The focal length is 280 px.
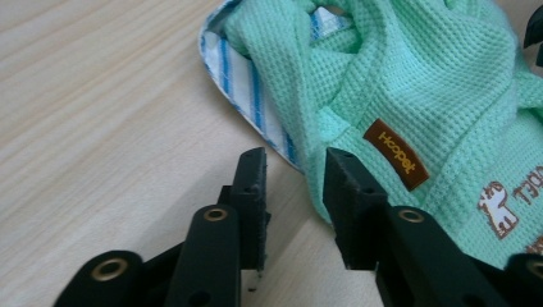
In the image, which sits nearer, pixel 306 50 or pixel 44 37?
pixel 306 50

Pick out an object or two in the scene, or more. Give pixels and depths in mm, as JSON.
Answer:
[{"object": "garment", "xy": [415, 96], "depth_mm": 123}]

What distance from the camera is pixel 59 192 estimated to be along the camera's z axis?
0.371 feet

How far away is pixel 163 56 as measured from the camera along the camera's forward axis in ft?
0.464

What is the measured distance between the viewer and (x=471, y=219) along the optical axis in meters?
0.113

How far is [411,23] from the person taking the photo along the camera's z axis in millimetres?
138

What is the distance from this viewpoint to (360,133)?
116 millimetres

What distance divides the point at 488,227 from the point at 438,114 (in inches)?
2.06

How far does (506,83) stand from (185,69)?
144mm

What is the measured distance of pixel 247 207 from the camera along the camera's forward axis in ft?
0.240

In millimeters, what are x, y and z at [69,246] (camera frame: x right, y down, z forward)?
(-78, 36, 107)

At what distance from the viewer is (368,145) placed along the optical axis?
112 mm

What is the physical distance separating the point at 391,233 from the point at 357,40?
0.108 meters

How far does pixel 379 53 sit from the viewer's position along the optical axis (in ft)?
0.421

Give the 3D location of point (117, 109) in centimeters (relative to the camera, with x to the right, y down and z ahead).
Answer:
(-7.2, -2.1, 12.9)

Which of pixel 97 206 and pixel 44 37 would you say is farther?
pixel 44 37

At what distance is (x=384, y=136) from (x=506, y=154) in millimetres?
84
